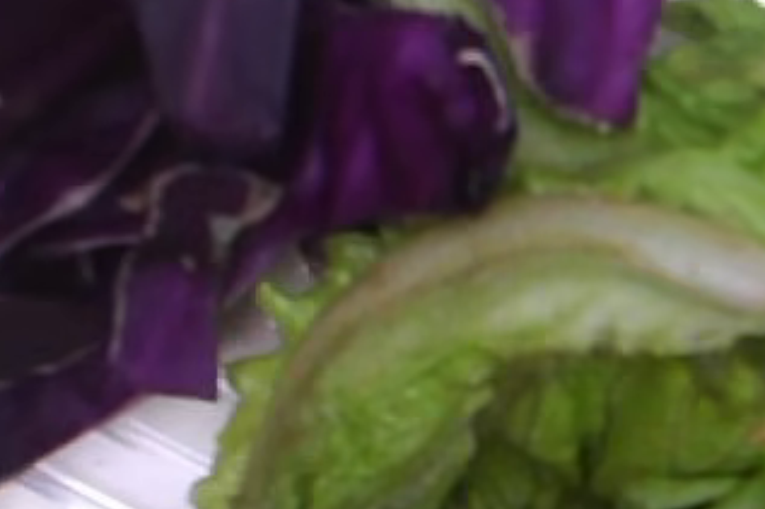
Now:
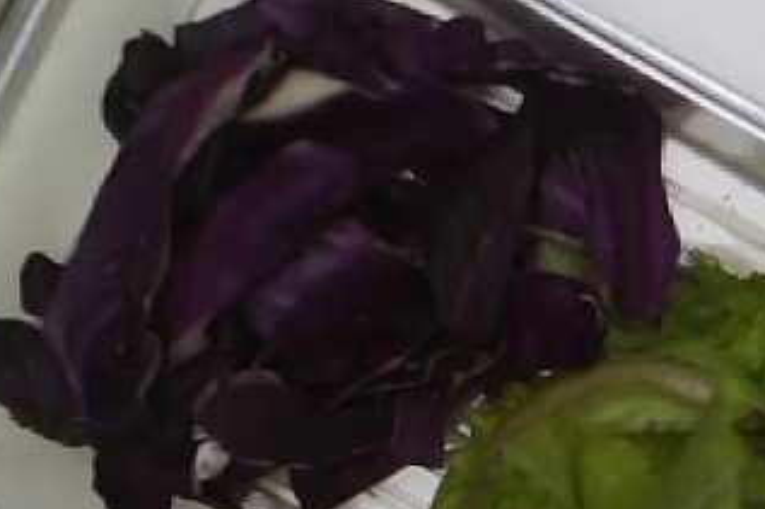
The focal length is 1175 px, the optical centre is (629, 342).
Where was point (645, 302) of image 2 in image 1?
[602, 72]
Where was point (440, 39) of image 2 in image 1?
out of view
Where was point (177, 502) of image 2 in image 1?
out of view
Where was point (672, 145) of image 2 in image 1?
out of view
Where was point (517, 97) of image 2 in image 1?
out of view
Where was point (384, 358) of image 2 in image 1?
[61, 188]
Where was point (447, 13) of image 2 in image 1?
out of view
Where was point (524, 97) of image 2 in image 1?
out of view
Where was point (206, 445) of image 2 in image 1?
out of view
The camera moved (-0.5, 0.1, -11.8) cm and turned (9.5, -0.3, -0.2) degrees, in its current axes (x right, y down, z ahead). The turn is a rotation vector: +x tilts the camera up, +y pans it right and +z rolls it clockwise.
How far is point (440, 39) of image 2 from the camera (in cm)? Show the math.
Same point in image 1: out of view, so can't triangulate
Depth ≈ 23.7 cm
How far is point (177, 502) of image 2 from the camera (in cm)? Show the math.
Same point in image 1: out of view, so can't triangulate
Depth ≈ 26.2 cm
